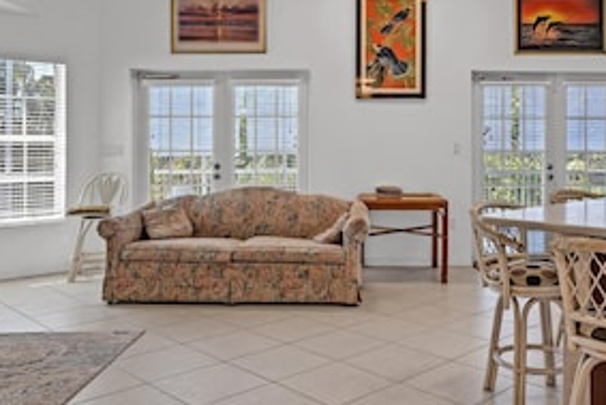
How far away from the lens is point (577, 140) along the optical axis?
6.25 meters

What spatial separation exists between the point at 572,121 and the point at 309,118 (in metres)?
2.73

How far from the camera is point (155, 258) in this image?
5.21 meters

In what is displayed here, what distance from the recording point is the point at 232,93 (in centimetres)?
659

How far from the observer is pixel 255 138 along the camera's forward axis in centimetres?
659

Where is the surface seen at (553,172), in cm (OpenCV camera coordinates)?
(260, -32, 630)

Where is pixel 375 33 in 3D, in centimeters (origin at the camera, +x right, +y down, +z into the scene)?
(75, -172, 621)

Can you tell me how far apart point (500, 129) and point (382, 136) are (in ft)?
4.08

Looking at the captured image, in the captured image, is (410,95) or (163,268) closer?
(163,268)

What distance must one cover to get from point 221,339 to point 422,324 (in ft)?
4.47

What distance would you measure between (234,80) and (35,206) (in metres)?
2.27

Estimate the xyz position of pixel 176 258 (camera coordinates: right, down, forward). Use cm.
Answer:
(-97, 42, 518)

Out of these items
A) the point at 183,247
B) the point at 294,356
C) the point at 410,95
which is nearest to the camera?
the point at 294,356

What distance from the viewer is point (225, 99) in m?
6.60

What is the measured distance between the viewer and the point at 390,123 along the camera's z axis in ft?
20.7

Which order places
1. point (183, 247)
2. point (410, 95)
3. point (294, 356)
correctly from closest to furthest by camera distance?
point (294, 356) → point (183, 247) → point (410, 95)

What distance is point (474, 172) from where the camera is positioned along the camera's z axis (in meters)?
6.34

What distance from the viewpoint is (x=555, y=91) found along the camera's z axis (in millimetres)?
6215

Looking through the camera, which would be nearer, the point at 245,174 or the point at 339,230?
the point at 339,230

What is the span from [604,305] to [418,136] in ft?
14.1

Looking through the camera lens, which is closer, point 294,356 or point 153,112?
point 294,356

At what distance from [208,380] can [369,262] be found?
10.3 feet

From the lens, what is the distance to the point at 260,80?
6.50 metres
